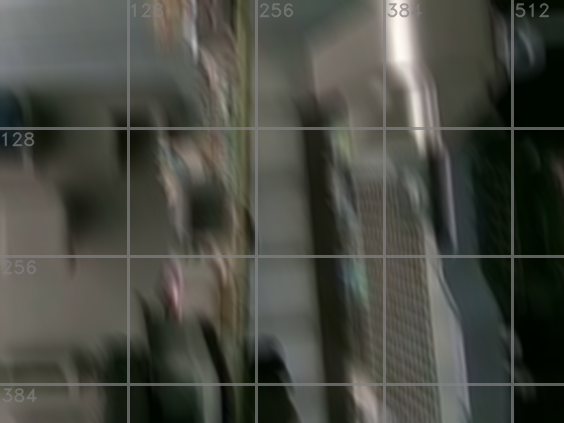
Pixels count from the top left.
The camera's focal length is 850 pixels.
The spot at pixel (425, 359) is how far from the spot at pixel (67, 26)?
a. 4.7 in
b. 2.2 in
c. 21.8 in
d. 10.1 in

d

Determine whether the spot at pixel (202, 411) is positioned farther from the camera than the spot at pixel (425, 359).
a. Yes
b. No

b

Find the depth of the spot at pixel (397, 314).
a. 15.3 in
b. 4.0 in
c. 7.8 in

a

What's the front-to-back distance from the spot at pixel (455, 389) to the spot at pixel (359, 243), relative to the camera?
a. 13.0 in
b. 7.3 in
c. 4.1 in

c

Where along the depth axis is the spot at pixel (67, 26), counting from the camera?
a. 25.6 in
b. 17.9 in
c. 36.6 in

b

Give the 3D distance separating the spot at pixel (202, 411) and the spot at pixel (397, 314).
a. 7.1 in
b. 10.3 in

b

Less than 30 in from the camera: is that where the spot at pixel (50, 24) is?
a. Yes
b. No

a

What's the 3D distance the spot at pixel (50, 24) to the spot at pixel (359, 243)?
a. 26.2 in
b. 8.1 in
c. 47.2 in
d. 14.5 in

b

